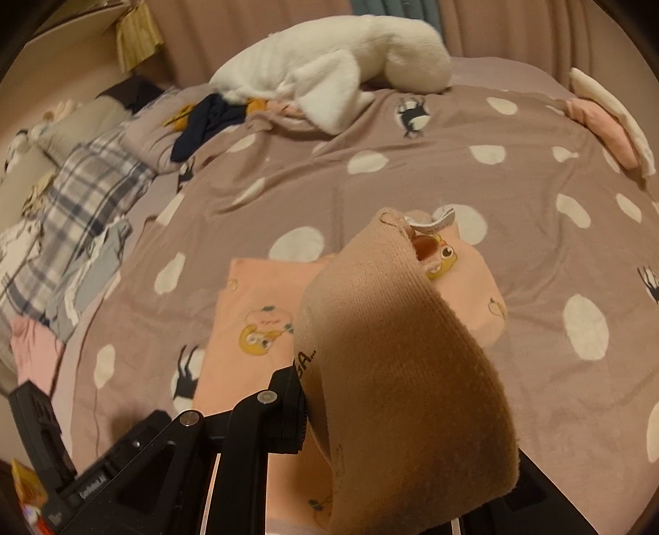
(1) What distance is there between point x=270, y=86 and point x=414, y=202 (m)?
Solution: 0.412
(2) Checking: how far is point x=301, y=218 from my camera right now (m)?
Solution: 0.316
(3) Estimate depth: point x=422, y=371. Use m.
Solution: 0.059
(4) How far away does point x=160, y=215 sit from the point where this was shot (m)?
Solution: 0.402
(5) How far do you reckon point x=275, y=227 is from point x=160, y=215 (m)?
Solution: 0.266
(6) Please identify which of point x=414, y=202 and point x=404, y=360 is nearest the camera.
Solution: point x=404, y=360
(7) What distance is point x=275, y=227 from the camera at (m)?
Solution: 0.317
